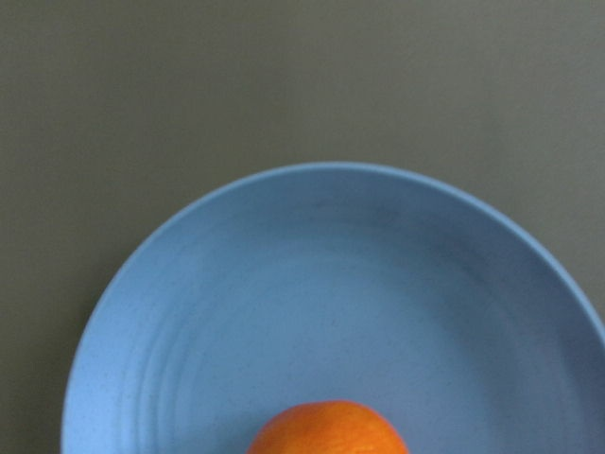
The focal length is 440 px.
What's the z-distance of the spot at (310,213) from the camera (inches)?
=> Depth: 7.3 inches.
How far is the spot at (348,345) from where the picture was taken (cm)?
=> Close to 19.2 centimetres.
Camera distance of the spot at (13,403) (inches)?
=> Depth: 8.7 inches.
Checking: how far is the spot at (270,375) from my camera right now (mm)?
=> It's roughly 198 millimetres from the lens.
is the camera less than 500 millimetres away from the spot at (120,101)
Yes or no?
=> Yes.
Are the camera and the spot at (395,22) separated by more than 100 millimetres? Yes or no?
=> Yes.
